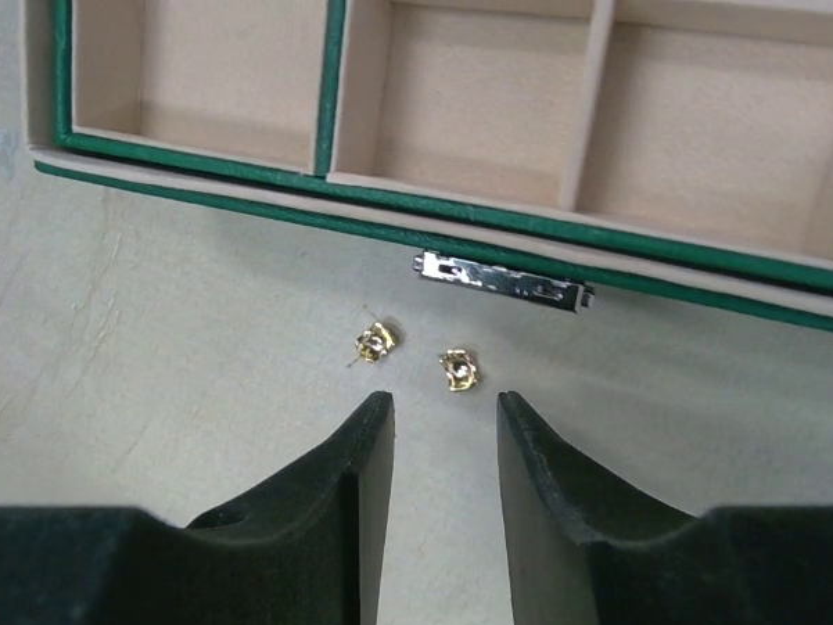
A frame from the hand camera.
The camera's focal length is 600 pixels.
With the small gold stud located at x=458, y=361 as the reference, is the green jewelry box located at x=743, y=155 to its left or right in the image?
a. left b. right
b.
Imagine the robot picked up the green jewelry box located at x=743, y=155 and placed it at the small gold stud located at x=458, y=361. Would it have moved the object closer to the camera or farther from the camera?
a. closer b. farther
b.
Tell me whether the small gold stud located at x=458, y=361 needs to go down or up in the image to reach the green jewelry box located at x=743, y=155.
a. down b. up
b.
